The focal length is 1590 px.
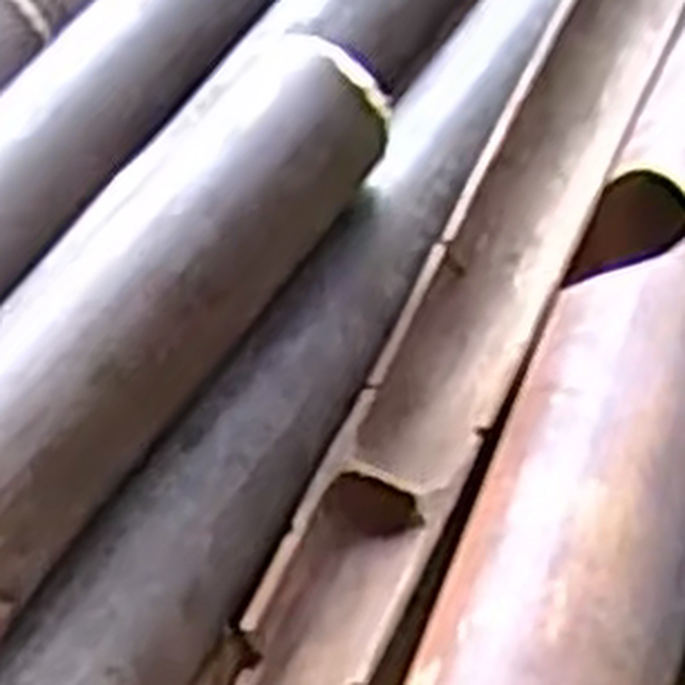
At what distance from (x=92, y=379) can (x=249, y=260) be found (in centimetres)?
7.3

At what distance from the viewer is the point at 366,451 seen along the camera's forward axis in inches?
21.83

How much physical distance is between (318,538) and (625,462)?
10.6cm

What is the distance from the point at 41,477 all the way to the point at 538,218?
0.237m

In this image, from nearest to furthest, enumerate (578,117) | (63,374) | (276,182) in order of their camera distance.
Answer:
1. (63,374)
2. (276,182)
3. (578,117)

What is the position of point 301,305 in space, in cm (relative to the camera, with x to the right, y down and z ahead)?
(-1.4, -1.3, 55.1)

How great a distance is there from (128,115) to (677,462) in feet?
0.867

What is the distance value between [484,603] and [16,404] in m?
0.154

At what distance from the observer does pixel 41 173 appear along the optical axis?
2.032ft

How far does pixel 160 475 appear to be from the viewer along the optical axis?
0.512 metres

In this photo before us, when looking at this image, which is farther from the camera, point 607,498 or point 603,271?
point 603,271

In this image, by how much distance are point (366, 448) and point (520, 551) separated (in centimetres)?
8.3

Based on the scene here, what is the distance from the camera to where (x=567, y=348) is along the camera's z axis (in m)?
0.550

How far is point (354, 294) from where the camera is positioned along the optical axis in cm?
56.6

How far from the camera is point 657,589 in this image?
484 mm

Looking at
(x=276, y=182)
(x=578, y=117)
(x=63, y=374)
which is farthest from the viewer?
(x=578, y=117)

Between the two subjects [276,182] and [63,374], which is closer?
[63,374]

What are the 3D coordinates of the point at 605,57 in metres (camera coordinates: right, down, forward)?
(0.110, -0.119, 0.660)

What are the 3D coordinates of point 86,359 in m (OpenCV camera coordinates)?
(-0.078, 0.005, 0.487)

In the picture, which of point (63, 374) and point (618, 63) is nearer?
point (63, 374)

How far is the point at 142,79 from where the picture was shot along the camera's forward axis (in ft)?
2.121

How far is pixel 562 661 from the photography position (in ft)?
1.486

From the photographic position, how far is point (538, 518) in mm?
498
